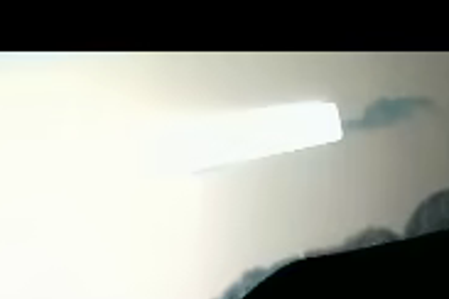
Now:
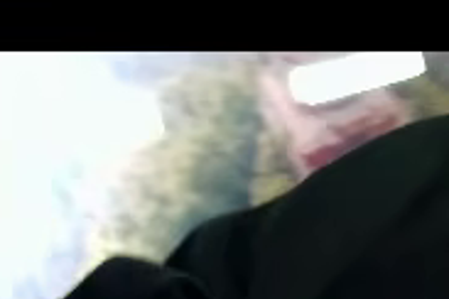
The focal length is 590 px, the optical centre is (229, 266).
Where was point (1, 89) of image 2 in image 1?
[166, 123]
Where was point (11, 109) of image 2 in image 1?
[174, 141]
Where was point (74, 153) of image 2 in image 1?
[231, 184]
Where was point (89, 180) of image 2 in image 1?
[244, 211]
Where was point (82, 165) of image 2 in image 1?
[238, 196]
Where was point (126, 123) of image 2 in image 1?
[285, 155]
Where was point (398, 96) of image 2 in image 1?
out of view
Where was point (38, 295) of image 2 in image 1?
out of view
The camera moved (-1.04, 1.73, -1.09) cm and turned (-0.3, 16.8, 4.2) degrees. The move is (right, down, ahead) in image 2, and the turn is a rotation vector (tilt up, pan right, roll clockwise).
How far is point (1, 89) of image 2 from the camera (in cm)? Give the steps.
Match in image 1: (166, 123)
Lens distortion: small
Without the rotation = (166, 123) rotated by (0.3, -16.8, -4.2) degrees = (-32, 120)
Parallax in x = -32 - 1 = -33 px
Pixels from centre = -32 - 229 = -261 px
Depth = (focal length * move right - pixels from centre * move ahead) / parallax = (590 * (-1.04) - (-261) * (-1.09)) / (-33) = (-613.6 - 284.49) / (-33) = -898.09 / (-33) = 27.2 cm
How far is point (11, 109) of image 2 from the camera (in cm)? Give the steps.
Match in image 1: (174, 141)
Lens distortion: small
Without the rotation = (174, 141) rotated by (0.3, -16.8, -4.2) degrees = (-21, 139)
Parallax in x = -21 - 11 = -32 px
Pixels from centre = -21 - 229 = -250 px
Depth = (focal length * move right - pixels from centre * move ahead) / parallax = (590 * (-1.04) - (-250) * (-1.09)) / (-32) = (-613.6 - 272.5) / (-32) = -886.1 / (-32) = 27.7 cm
